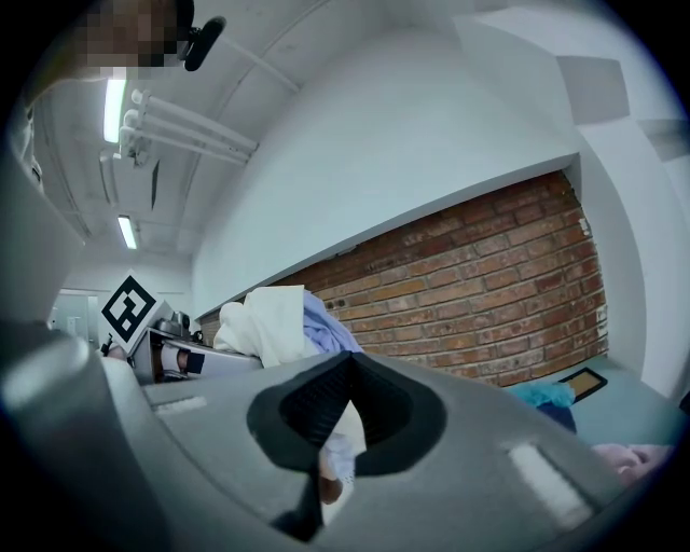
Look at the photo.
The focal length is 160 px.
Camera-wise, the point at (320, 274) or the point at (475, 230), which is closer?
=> Of the point at (320, 274) and the point at (475, 230), nearest the camera position is the point at (475, 230).
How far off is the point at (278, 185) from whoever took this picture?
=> The estimated depth of the point at (278, 185) from the camera is 905 mm.
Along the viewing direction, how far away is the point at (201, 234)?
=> The camera depth at the point at (201, 234) is 2526 mm.
